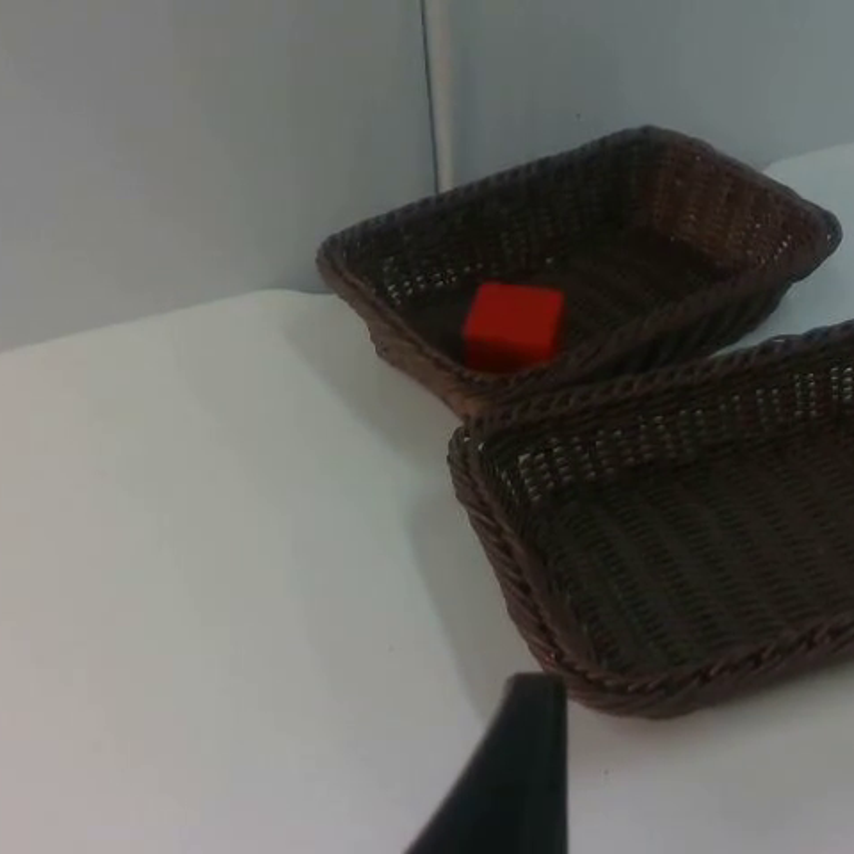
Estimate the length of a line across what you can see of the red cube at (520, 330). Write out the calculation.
Real size ≈ 5.1 cm
Endpoints: (465, 324), (557, 334)
Size in the image = sqrt((557 - 465)^2 + (334 - 324)^2) = 93 px
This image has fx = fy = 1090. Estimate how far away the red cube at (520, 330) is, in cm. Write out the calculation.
Distance from the camera = focal length * real size / size in the image = 1090 * 5.1 / 93 = 59.8 cm
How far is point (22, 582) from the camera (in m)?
0.55
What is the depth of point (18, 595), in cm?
54.4
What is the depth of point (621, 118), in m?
0.80
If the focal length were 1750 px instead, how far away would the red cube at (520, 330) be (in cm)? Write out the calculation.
Distance from the camera = focal length * real size / size in the image = 1750 * 5.1 / 93 = 96.0 cm
